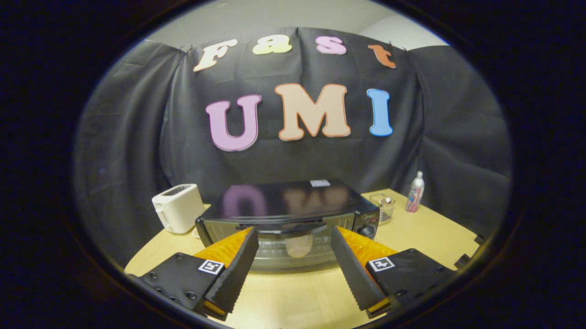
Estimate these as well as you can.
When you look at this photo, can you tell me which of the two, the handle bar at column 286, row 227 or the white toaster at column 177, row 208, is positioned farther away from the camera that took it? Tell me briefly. Farther: the white toaster
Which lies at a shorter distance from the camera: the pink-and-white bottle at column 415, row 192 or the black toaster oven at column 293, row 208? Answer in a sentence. The closer one is the black toaster oven.
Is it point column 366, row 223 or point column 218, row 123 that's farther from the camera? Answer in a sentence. The farther one is point column 218, row 123.
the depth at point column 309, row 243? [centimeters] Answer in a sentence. The depth is 24.3 cm.
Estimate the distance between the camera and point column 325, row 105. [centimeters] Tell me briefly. Roughly 65.0 cm from the viewpoint.
